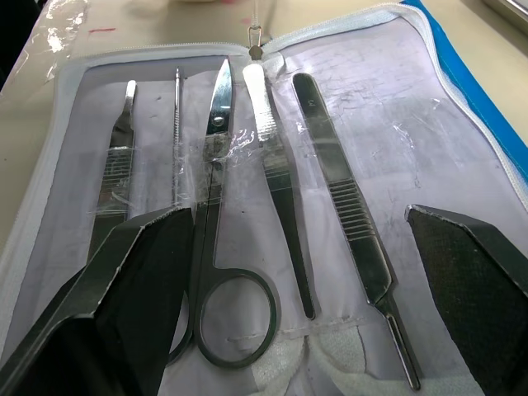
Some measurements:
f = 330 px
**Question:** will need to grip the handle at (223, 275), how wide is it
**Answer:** 2.3 cm

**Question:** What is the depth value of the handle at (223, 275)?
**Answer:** 9.7 cm

